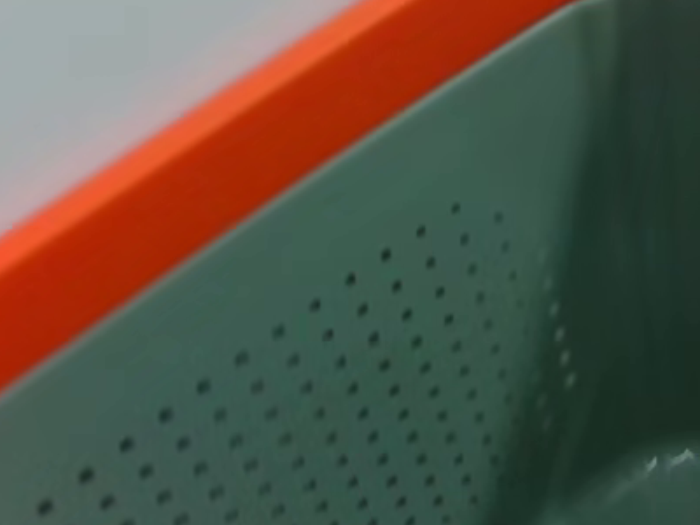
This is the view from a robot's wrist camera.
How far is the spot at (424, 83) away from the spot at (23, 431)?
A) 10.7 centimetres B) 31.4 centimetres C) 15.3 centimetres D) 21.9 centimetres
A
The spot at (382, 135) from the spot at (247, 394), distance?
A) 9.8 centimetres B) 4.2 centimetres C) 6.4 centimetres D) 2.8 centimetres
C
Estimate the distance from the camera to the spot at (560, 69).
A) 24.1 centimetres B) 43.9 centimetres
A
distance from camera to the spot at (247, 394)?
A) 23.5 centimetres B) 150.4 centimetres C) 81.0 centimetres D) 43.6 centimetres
A
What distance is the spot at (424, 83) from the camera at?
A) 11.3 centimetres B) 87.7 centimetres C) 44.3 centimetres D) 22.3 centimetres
D
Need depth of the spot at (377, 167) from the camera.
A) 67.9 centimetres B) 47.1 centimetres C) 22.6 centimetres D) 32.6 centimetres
C
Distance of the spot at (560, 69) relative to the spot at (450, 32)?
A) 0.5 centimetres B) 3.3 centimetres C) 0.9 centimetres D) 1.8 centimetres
B
